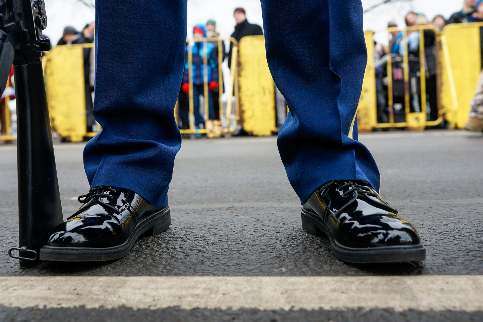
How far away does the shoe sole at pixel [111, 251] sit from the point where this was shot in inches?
42.5 inches.
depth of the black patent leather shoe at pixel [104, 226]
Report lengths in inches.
42.7 inches.
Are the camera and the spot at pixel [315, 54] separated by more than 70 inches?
No.
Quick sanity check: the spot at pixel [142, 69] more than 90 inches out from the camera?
No.
